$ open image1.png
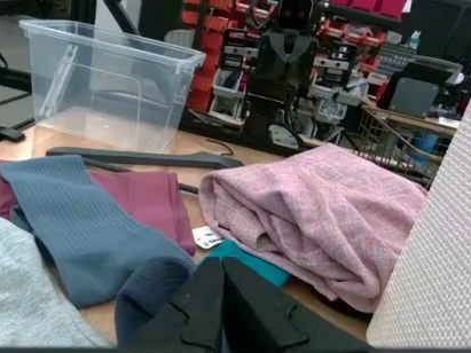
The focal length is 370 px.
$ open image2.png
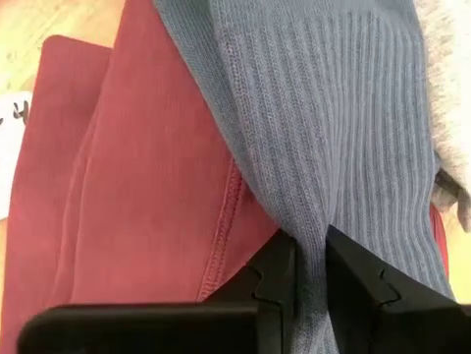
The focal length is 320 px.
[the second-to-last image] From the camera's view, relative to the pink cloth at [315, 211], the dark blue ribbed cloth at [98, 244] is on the left.
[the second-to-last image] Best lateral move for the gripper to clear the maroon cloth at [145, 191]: right.
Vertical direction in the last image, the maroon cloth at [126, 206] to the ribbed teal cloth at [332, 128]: up.
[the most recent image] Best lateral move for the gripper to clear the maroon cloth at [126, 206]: right.
